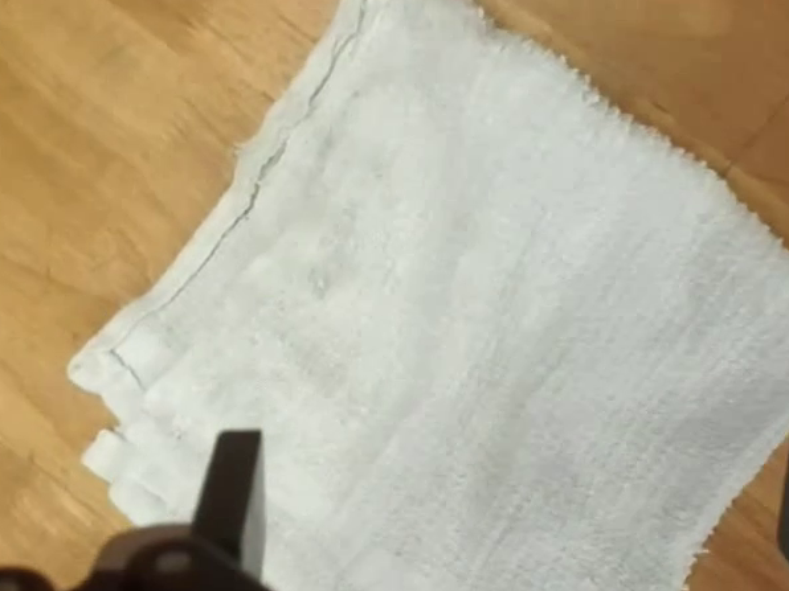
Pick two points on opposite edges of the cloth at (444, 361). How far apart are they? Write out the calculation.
Real span ≈ 19.1 cm
Opposite edges: (222, 198), (699, 549)
Span in pixels = sqrt((699 - 222)^2 + (549 - 198)^2) = 592 px
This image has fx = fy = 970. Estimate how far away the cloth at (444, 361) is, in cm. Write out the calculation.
Distance = focal length * real span / span in pixels = 970 * 19.1 / 592 = 31.3 cm
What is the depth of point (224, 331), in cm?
33.2
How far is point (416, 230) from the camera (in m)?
0.311
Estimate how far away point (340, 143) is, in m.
0.315
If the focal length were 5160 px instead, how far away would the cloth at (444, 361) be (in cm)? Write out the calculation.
Distance = focal length * real span / span in pixels = 5160 * 19.1 / 592 = 166.5 cm
